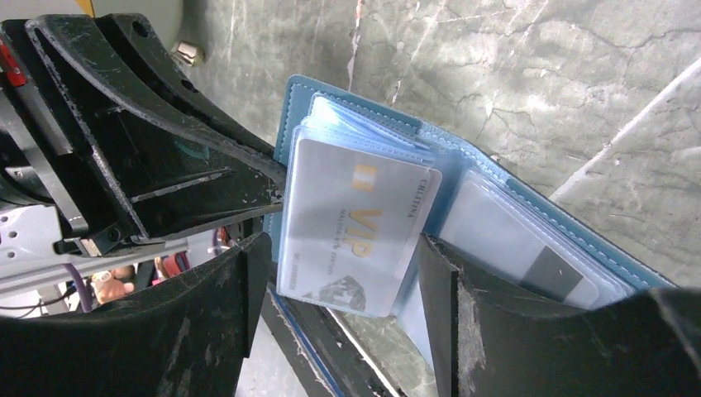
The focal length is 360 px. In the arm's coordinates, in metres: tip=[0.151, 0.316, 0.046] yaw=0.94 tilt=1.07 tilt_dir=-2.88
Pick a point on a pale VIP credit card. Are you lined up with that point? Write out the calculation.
Pale VIP credit card: pixel (361, 194)
Going straight down, the gripper lands at: (343, 241)
Error right in the picture: about 0.017 m
Error up in the picture: about 0.025 m
Picture right, in the arm's axes = (cos(yaw), sin(yaw)) = (cos(0.94), sin(0.94)) = (0.590, 0.808)
Picture up, in the arm's axes = (-sin(yaw), cos(yaw)) = (-0.808, 0.590)
Move = error right * picture right + error up * picture up = 0.017 * (0.590, 0.808) + 0.025 * (-0.808, 0.590) = (-0.010, 0.028) m
New position = tip + move = (0.151, 0.316) + (-0.010, 0.028) = (0.141, 0.344) m
Distance to move = sqrt((-0.010)^2 + 0.028^2) = 0.030 m
Lined up (within 0.02 m)? 0.030 >= 0.02, so no
